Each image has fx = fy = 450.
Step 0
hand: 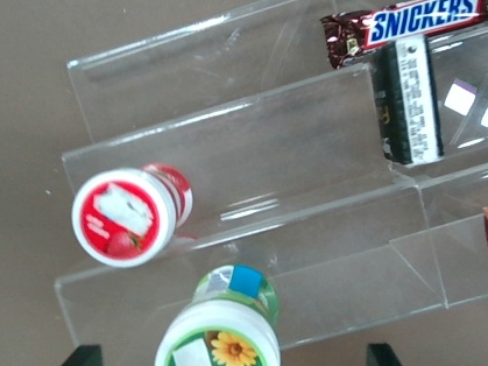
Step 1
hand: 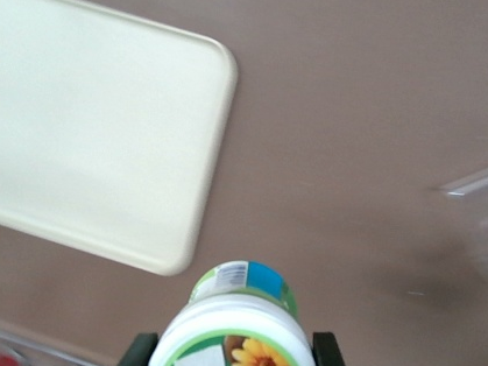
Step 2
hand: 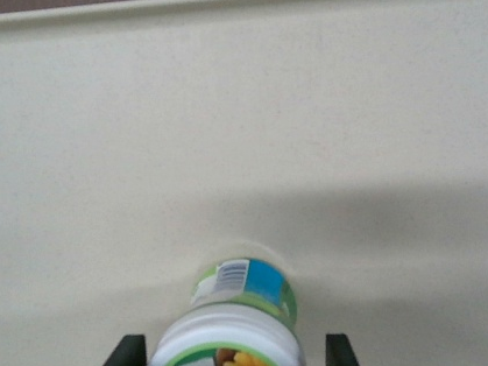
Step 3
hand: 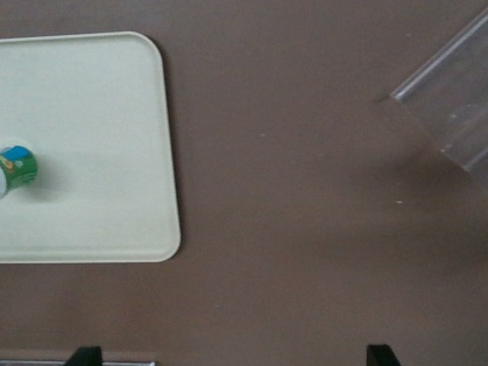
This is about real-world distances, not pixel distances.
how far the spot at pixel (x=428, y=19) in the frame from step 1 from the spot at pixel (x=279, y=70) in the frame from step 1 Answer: 16 cm
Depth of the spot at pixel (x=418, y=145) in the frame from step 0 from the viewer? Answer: 26 cm
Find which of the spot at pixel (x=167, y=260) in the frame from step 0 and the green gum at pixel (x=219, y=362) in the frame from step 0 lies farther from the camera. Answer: the spot at pixel (x=167, y=260) in the frame from step 0
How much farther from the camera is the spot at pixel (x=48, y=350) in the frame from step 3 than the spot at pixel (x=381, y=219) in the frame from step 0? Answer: 36 cm
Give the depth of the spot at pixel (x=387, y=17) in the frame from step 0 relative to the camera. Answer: 34 cm
